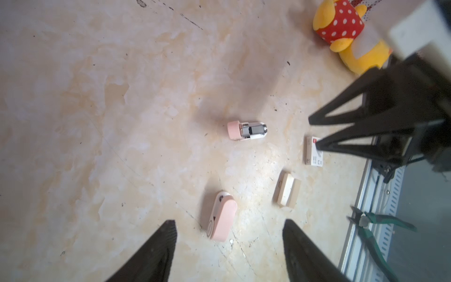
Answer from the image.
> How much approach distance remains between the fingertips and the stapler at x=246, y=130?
0.182 m
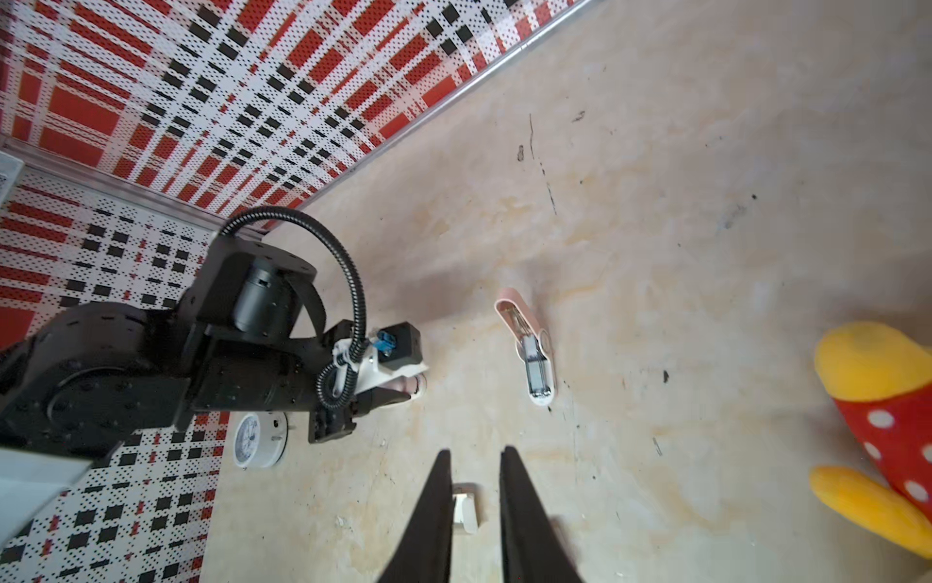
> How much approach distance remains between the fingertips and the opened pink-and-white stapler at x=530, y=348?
0.197 m
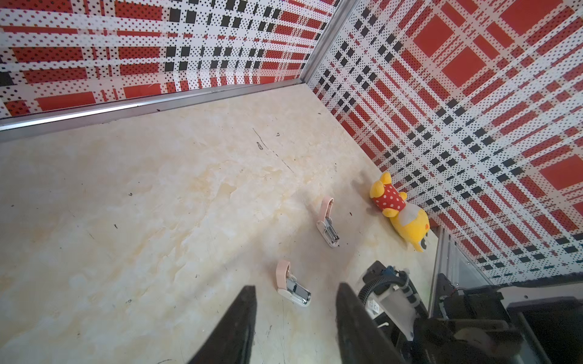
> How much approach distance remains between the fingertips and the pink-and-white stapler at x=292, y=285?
0.174 m
